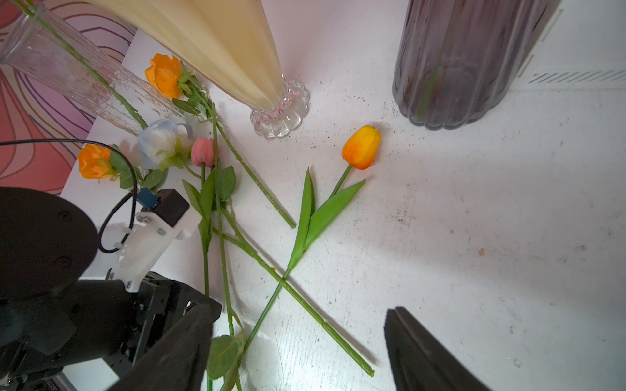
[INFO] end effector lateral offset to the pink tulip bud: Left by 151 millimetres.
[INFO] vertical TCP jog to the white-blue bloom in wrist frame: Up by 6 millimetres.
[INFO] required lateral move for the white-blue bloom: Left.
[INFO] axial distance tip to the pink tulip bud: 255 millimetres.
